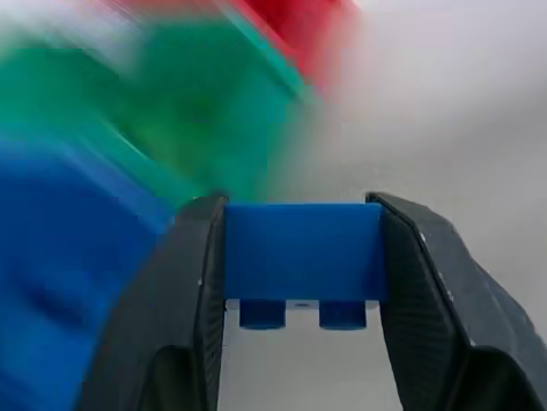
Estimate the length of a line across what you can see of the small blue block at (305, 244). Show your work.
Physical span ≈ 1.9 cm
Endpoints: (305, 204), (305, 300)
Span in pixels = 300 - 204 = 96 px
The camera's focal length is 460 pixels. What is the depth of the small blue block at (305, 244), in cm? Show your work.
Depth = focal length × physical span / span in pixels = 460 × 1.9 / 96 = 9.1 cm
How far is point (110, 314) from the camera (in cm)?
6.4
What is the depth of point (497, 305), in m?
0.06
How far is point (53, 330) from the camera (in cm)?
17.3
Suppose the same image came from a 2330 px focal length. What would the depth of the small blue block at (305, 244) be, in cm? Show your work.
Depth = focal length × physical span / span in pixels = 2330 × 1.9 / 96 = 46.1 cm
